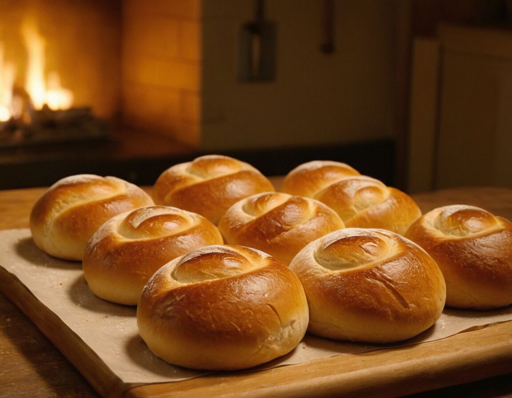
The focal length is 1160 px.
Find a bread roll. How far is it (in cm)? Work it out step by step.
Pixel: (222, 309)
Edges: (137, 314), (306, 304)
Apparent span = √((306 - 137)² + (314 - 304)²) = 169 px
Real span ≈ 10.5 cm
Distance from the camera = focal length × real span / apparent span = 1160 × 10.5 / 169 = 72.1 cm
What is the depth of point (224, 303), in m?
0.714
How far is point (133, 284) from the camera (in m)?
0.801
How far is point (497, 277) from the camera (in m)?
0.787
